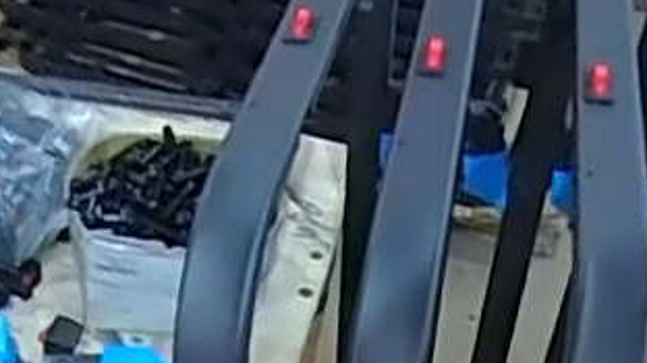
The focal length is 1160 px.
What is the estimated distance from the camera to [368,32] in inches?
38.76

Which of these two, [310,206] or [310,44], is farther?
[310,206]

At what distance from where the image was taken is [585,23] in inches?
36.41

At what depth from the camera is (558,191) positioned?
3.225ft

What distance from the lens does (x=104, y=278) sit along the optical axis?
857 millimetres

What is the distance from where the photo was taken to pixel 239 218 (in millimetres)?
509

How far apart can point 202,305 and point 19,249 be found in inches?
18.13

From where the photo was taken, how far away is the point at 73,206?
2.905ft

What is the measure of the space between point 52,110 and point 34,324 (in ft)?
0.997

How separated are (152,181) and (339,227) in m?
0.230

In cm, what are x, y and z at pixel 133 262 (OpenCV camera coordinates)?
(-13.8, 5.9, 83.5)

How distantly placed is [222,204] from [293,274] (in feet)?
1.492

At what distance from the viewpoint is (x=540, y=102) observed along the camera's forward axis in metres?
0.999

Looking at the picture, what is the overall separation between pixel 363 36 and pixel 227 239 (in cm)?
51.1

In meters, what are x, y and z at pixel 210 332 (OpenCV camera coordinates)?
(-0.048, 0.064, 0.487)

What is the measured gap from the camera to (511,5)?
258.4 centimetres

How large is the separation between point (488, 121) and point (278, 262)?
0.205 m

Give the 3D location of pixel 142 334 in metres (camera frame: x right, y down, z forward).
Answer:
(-0.140, 0.118, 0.884)

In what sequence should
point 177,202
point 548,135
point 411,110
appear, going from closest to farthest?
point 411,110
point 177,202
point 548,135

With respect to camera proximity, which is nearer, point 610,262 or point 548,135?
point 610,262

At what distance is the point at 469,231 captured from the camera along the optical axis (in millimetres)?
2573

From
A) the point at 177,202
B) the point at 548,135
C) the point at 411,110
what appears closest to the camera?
the point at 411,110

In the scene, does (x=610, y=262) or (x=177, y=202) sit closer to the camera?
(x=610, y=262)
